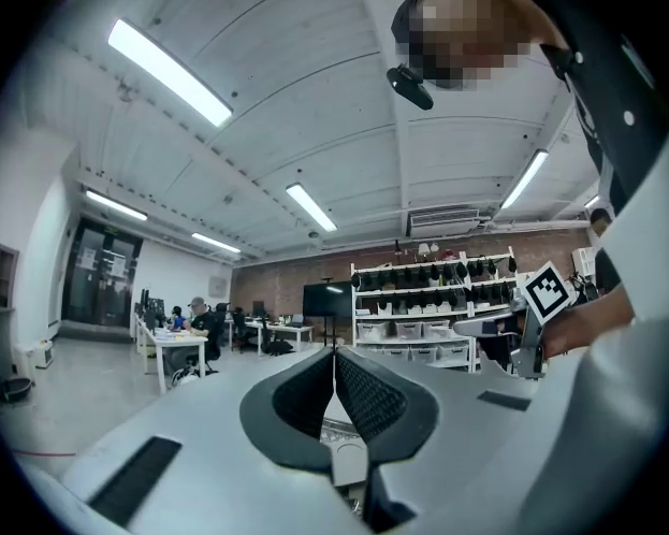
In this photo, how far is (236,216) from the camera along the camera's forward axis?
2807 millimetres

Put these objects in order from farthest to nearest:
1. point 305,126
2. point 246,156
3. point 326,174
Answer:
point 326,174, point 246,156, point 305,126

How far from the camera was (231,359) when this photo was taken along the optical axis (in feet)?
8.945

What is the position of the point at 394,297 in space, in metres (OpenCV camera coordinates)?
(1.018, 0.501, 2.627)

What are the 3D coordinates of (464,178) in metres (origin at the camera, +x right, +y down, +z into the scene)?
(1.950, -1.325, 1.868)

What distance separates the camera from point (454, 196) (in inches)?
89.53

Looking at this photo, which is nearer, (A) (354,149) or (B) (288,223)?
(A) (354,149)

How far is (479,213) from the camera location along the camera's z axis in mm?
2340

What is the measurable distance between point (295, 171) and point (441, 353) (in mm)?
3447

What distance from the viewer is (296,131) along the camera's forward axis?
4.458ft

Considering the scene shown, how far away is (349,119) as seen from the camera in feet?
4.115

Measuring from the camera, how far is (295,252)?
13.922 ft

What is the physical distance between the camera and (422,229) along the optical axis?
2.811m

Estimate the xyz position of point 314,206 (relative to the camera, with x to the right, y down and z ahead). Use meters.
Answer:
(-0.272, -0.817, 2.082)

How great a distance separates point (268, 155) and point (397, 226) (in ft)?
9.259

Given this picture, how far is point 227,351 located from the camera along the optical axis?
3.143 m

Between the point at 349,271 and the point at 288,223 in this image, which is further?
the point at 349,271

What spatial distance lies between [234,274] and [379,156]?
5.298 meters

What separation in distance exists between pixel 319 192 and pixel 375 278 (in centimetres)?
173.9

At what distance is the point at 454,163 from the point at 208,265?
5974mm

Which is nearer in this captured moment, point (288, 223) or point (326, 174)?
point (326, 174)

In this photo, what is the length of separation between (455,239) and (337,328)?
125.45 inches

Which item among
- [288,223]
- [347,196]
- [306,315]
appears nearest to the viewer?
[347,196]
